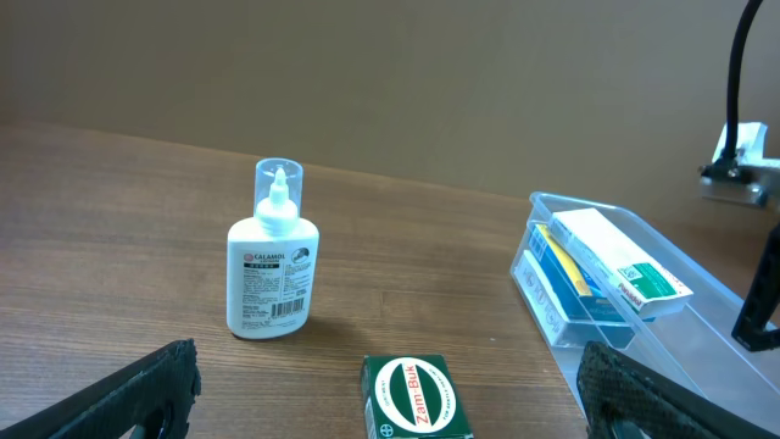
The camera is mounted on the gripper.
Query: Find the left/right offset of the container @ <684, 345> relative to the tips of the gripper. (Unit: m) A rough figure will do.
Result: 0.28 m right
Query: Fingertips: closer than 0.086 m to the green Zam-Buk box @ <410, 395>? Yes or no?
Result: no
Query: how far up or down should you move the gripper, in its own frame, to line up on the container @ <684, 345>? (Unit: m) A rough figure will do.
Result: 0.20 m down
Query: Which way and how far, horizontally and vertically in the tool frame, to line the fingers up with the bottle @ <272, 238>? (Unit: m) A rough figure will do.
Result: 0.08 m left, 0.05 m down
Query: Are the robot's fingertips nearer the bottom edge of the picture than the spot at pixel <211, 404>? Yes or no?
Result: no
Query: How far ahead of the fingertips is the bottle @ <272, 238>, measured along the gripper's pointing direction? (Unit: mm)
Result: 159 mm
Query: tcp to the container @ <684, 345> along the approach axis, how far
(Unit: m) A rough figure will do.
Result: 0.21 m
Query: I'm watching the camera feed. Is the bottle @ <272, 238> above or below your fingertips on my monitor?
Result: above
